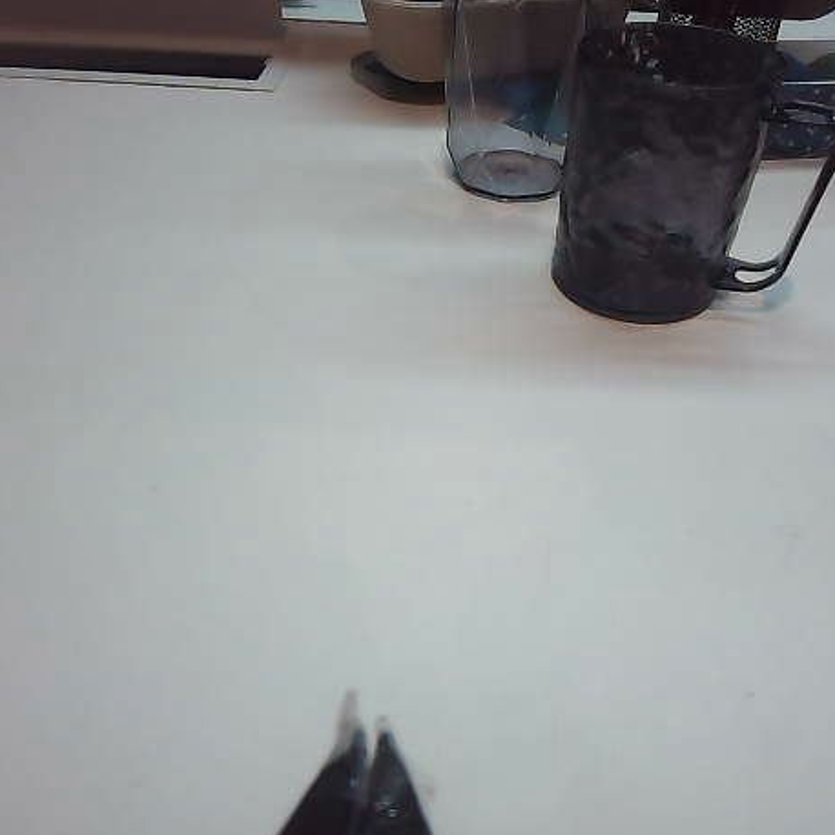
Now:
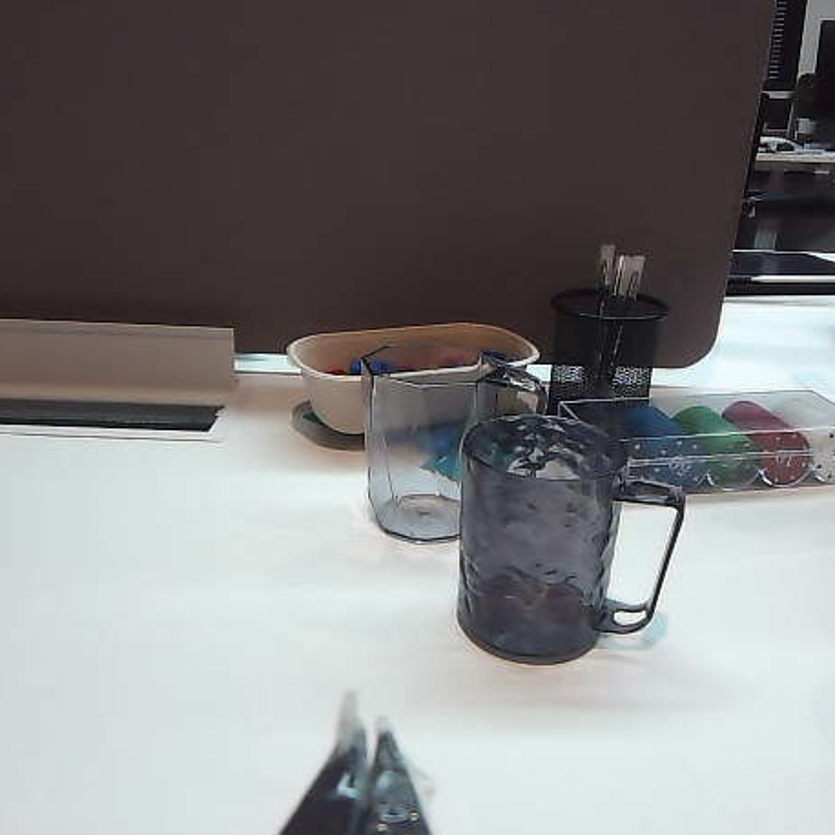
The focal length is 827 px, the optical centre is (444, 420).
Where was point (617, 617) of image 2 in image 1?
[738, 275]
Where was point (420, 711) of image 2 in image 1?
[513, 365]
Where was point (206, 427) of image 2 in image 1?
[254, 77]
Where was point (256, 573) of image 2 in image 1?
[322, 226]
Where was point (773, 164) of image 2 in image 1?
out of view
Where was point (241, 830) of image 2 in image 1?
[328, 467]
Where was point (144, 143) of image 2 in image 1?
out of view
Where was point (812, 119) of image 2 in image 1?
out of view
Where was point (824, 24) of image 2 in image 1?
out of view
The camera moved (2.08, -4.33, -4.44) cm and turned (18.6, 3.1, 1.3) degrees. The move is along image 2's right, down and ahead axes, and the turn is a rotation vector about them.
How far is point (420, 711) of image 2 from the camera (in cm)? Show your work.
Match in image 1: (513, 365)
Lens distortion: small
Without the rotation = (513, 365) rotated by (-18.6, -3.1, -1.3) degrees = (471, 637)
Parallax in y = 637 - 711 = -74 px
Pixels from centre = 637 - 420 = 217 px
Depth = (focal length * move down - pixels from centre * move ahead) / parallax = (827 * (-4.33) - 217 * (-4.44)) / (-74) = (-3580.91 - (-963.48)) / (-74) = -2617.43 / (-74) = 35.4 cm
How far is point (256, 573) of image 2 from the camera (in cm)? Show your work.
Match in image 1: (322, 226)
Lens distortion: small
Without the rotation = (322, 226) rotated by (-18.6, -3.1, -1.3) degrees = (277, 501)
Parallax in y = 501 - 573 = -72 px
Pixels from centre = 501 - 420 = 81 px
Depth = (focal length * move down - pixels from centre * move ahead) / parallax = (827 * (-4.33) - 81 * (-4.44)) / (-72) = (-3580.91 - (-359.64)) / (-72) = -3221.27 / (-72) = 44.7 cm
